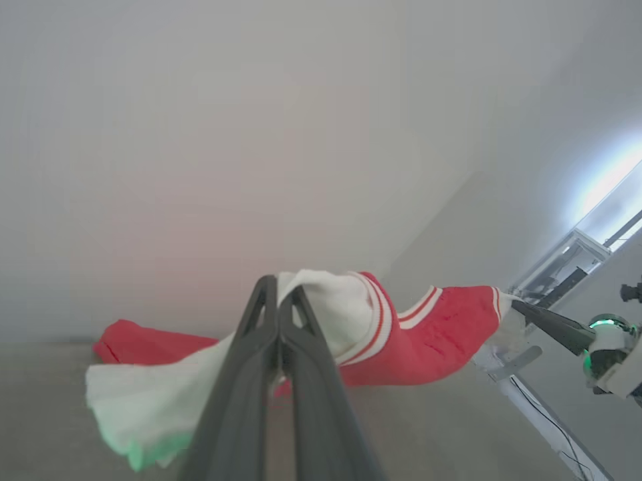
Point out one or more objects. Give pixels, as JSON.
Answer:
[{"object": "garment", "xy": [431, 333]}]

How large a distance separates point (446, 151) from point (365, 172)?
150 mm

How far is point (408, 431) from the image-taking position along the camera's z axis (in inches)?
17.71

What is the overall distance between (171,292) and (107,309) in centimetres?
7.7

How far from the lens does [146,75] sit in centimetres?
25.2

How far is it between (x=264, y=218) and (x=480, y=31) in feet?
1.14

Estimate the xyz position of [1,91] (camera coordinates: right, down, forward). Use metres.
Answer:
(-0.237, -0.111, 0.208)

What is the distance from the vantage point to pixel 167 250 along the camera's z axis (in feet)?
1.22

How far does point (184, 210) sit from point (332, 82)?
21.3cm

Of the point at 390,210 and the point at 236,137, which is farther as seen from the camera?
the point at 390,210

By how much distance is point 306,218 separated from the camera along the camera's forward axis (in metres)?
0.46

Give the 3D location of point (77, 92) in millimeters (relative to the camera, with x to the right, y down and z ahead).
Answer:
(-193, -118, 234)

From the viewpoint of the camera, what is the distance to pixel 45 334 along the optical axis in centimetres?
35.2

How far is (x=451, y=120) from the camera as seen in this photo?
0.48 m

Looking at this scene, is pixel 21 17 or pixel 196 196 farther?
pixel 196 196

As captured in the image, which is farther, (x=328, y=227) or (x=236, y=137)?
(x=328, y=227)

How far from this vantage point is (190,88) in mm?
277

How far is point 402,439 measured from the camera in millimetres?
432
